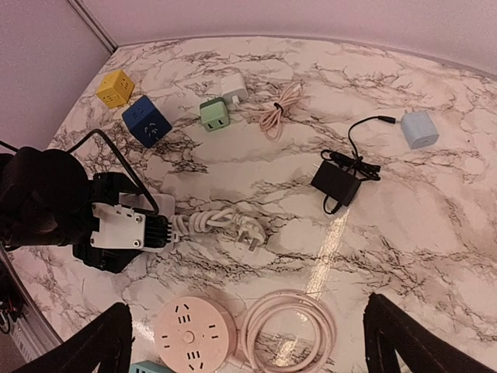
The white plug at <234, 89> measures 41 millimeters across.
